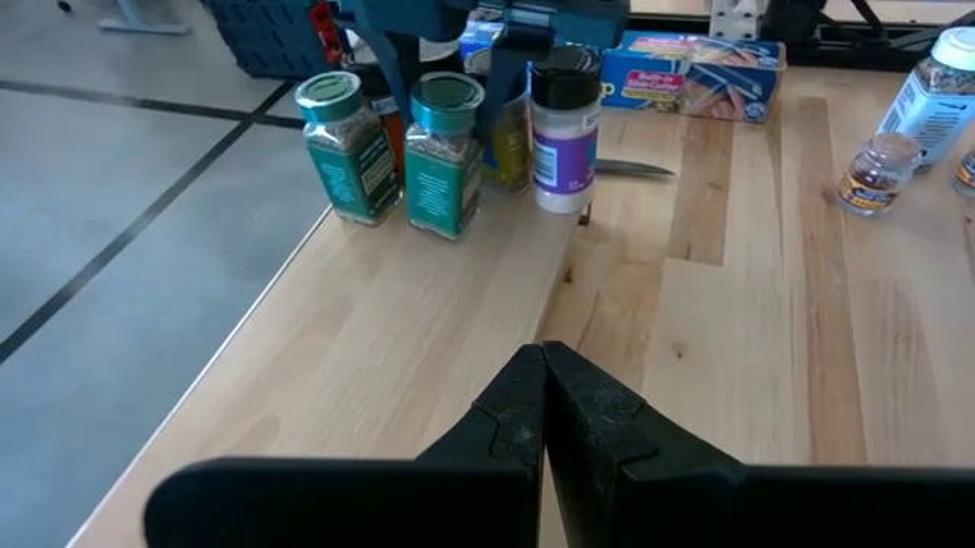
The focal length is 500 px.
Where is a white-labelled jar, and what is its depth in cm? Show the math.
Position in the image: (562, 137)
Endpoints: (530, 129), (597, 129)
Size in the image = 597 - 530 = 67 px
Physical size ≈ 4.4 cm
Distance = focal length × physical size / size in the image = 500 × 4.4 / 67 = 32.8 cm
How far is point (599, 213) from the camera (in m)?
0.437
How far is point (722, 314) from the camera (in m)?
0.358
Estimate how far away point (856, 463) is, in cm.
28.5
